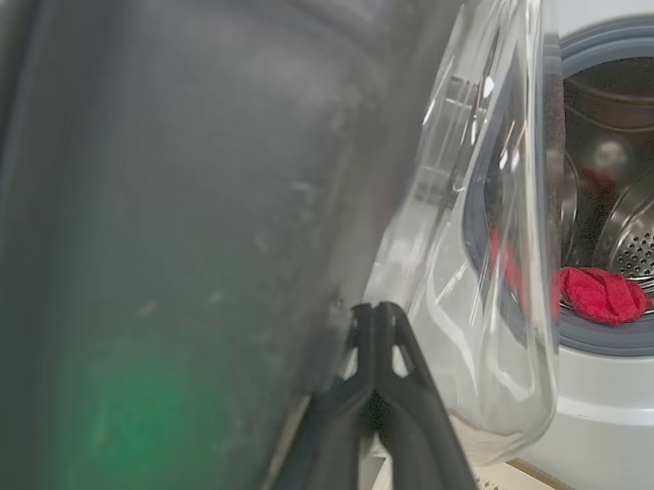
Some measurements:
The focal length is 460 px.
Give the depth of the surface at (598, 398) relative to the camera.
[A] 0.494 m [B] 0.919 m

[A]

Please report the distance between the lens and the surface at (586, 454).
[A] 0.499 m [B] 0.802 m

[A]

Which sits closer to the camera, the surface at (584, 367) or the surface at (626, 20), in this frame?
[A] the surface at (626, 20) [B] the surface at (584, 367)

[A]

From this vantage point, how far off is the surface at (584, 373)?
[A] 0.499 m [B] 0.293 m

[A]

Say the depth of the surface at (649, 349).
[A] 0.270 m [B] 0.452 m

[B]

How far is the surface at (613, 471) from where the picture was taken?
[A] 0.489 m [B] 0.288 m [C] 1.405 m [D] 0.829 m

[A]

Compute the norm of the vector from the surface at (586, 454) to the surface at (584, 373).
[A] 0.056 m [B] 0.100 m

[B]

